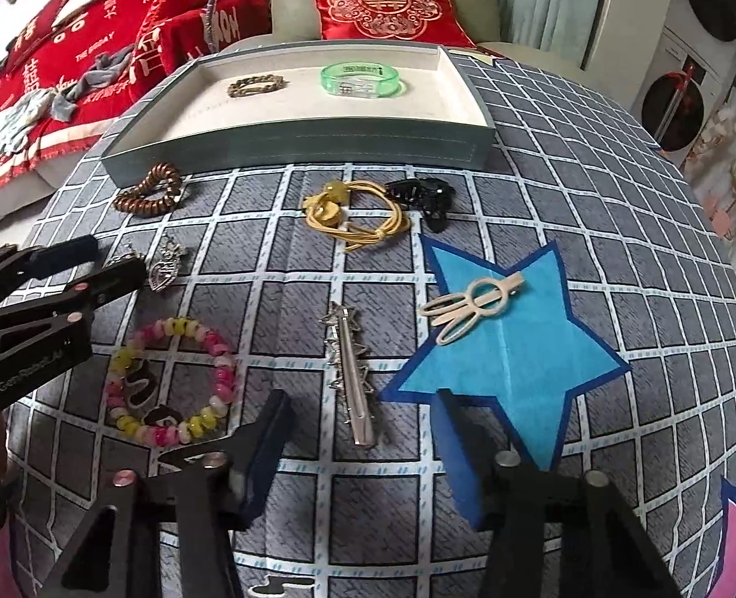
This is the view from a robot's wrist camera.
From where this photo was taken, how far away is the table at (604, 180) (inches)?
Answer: 8 inches
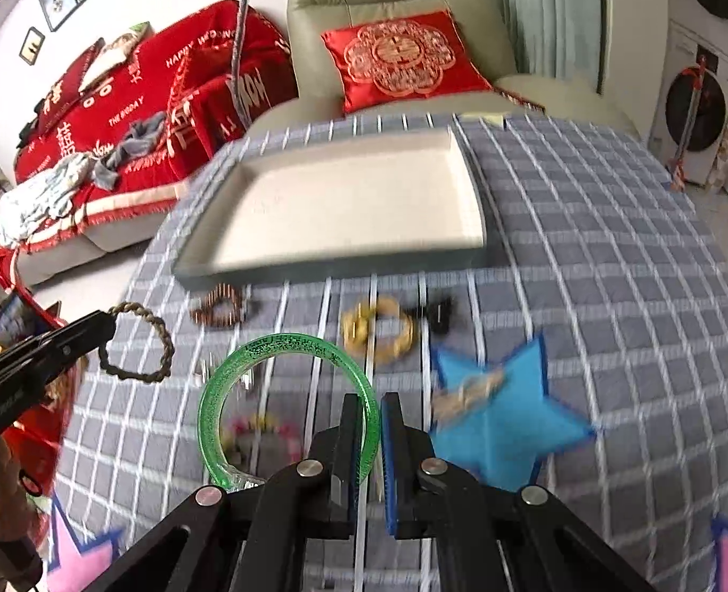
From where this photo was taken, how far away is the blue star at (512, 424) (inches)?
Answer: 7 inches
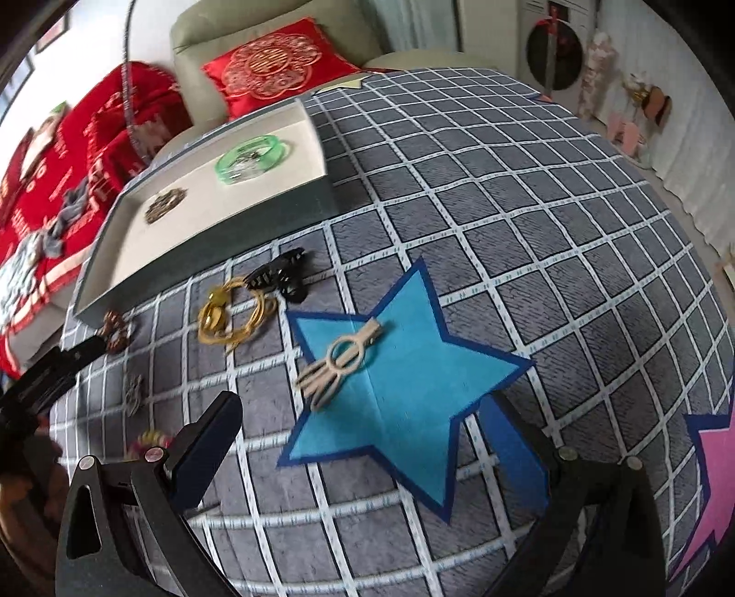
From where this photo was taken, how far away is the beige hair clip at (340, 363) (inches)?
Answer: 6 inches
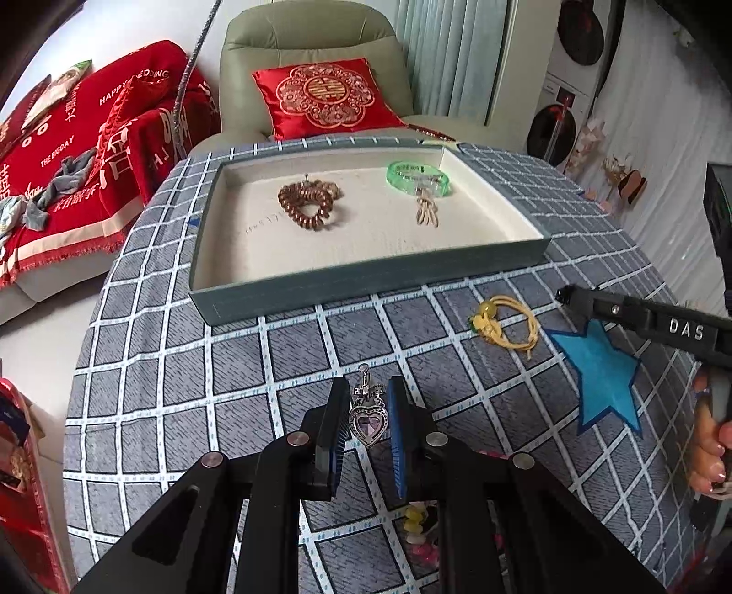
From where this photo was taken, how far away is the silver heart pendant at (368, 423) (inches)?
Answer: 5 inches
